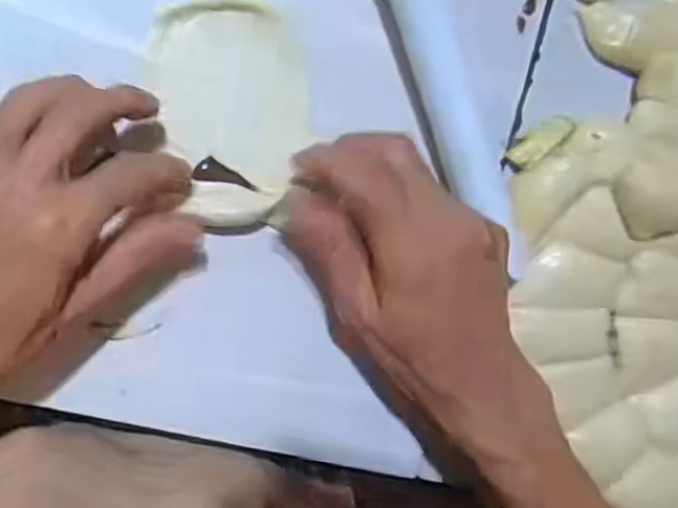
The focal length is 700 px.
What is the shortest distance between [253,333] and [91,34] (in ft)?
0.602

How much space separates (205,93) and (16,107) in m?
0.102

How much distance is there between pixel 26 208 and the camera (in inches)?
9.78

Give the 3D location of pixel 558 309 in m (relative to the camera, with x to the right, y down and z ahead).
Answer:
(0.112, 0.027, 0.410)

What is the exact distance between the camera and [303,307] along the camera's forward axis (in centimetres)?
40.1

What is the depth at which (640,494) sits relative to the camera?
1.447ft

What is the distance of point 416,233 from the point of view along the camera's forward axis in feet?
1.018

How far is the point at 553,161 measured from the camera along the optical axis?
39.2cm

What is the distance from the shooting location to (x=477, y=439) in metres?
0.333

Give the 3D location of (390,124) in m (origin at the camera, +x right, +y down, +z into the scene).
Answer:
(0.025, -0.071, 0.384)

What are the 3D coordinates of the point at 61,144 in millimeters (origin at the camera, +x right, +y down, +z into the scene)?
(-110, -43, 260)

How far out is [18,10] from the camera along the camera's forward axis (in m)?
0.300

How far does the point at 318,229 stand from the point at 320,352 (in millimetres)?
97

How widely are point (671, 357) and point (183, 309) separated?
270mm

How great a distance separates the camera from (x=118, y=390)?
36.1 centimetres

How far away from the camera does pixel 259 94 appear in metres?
0.344
